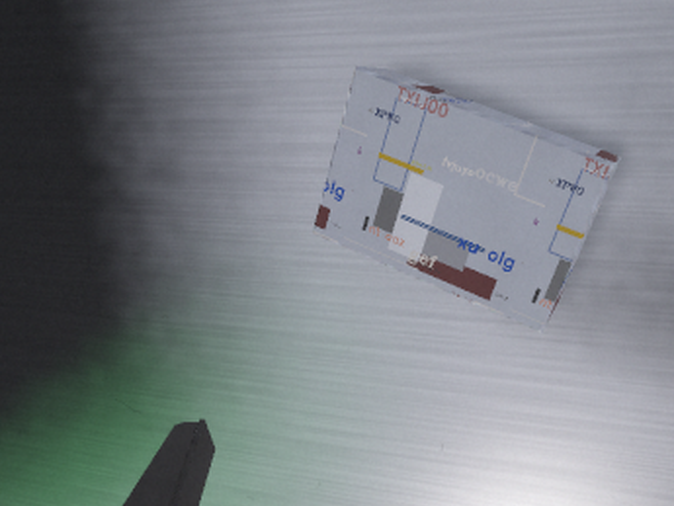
Along the camera's viewing axis, the box @ (x=462, y=194) is 0.189m out.
Along the camera's viewing axis, the surface at (x=467, y=149) is 0.186m out.
The straight-line distance between the surface at (x=61, y=83) and the surface at (x=96, y=133) is 0.021m.
